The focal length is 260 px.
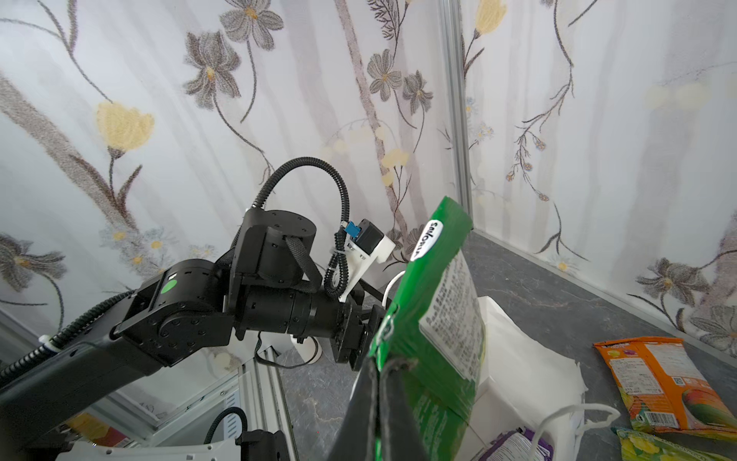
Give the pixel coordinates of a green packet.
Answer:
[438,319]

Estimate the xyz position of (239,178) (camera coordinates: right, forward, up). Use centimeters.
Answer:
(-29.2, 54.9, 8.4)

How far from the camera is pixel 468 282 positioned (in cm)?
13.6

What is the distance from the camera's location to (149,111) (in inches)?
17.51

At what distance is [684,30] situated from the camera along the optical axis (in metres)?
0.374

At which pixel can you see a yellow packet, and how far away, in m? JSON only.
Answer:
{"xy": [657, 445], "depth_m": 0.370}

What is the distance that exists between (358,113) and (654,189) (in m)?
0.607

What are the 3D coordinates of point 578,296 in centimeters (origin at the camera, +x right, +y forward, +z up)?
(47.0, 61.4, -16.7)

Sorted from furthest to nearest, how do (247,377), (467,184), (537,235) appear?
1. (467,184)
2. (537,235)
3. (247,377)

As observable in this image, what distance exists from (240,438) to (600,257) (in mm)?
792

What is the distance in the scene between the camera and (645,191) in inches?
19.35

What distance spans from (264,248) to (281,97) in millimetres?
397

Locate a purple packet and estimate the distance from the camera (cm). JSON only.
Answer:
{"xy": [514, 443], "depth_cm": 37.6}

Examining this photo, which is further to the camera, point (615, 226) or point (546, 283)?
point (546, 283)

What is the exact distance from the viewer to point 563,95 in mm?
536

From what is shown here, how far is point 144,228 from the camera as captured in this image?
49.5cm

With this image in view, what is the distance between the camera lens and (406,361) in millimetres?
94

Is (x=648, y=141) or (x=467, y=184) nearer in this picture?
(x=648, y=141)

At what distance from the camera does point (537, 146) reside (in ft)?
2.063

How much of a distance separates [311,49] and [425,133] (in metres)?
0.359
